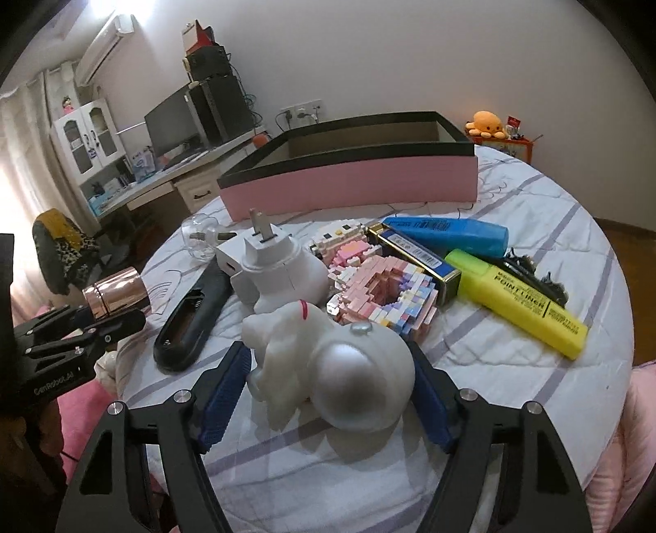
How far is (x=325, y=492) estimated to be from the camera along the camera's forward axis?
0.251 feet

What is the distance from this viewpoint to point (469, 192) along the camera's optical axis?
20.0 centimetres

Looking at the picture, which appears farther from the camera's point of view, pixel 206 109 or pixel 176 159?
pixel 176 159

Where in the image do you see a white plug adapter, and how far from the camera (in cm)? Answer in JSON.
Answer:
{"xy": [278, 270], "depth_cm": 13.4}

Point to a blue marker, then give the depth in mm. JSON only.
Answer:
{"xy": [447, 235], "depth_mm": 147}

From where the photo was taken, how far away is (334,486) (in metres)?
0.078

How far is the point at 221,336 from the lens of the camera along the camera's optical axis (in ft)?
0.518

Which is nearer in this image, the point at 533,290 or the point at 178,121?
the point at 533,290

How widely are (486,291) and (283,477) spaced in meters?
0.138

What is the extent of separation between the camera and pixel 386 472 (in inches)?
3.05

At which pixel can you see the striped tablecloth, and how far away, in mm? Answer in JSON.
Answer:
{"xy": [513, 376], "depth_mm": 88}

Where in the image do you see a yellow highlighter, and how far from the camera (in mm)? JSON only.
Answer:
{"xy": [516, 303], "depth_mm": 105}

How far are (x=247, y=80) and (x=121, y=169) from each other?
155.4 centimetres

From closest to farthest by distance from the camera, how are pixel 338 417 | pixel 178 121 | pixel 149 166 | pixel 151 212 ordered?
pixel 338 417 → pixel 178 121 → pixel 149 166 → pixel 151 212

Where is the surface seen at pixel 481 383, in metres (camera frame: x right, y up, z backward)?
(0.073, -0.047, -0.093)

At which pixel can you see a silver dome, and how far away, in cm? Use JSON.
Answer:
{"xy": [340, 369], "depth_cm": 8.1}

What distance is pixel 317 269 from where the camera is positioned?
0.148 m

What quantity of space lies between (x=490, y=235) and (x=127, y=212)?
2.515 metres

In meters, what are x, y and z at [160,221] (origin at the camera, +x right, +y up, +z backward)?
(-1.622, 0.597, -2.102)

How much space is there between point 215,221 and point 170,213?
7.488 ft

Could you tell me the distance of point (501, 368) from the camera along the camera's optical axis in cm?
9.4

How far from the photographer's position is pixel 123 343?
0.178 m
